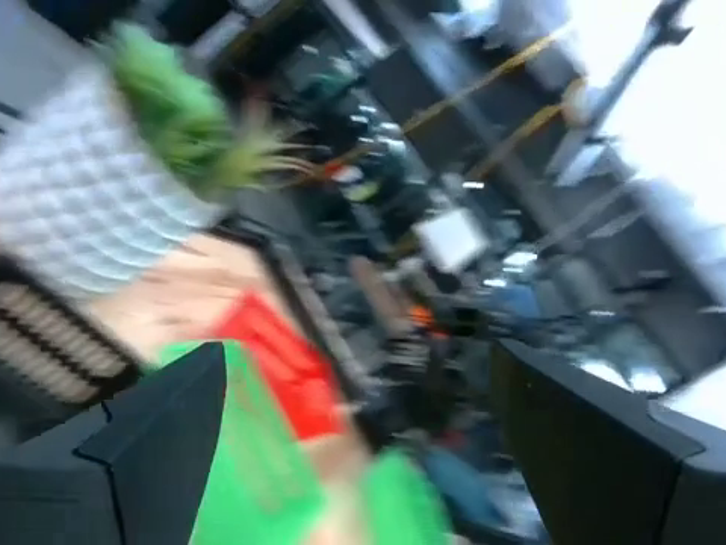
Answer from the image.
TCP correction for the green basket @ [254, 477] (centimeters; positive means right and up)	(-5.9, -24.4)
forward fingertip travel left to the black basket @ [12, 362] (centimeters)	14.2
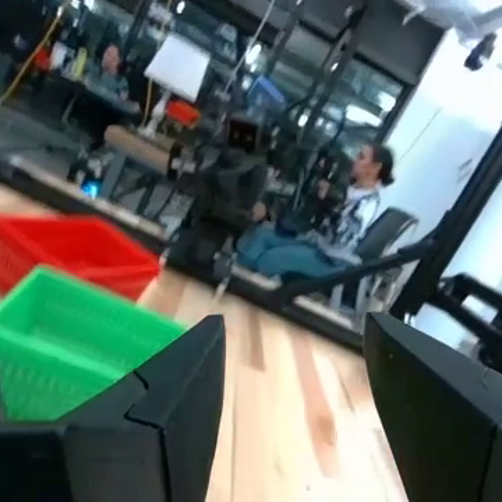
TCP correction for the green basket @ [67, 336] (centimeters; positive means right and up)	(-17.4, -14.7)
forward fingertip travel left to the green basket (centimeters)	25.2
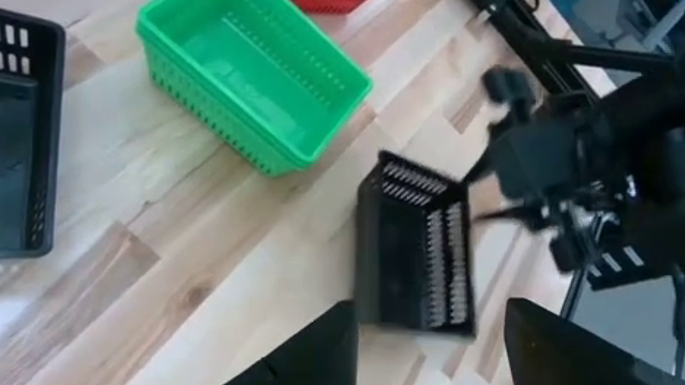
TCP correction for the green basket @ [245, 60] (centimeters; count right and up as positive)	(-14.0, +6.2)
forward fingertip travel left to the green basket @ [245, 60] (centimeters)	35.6
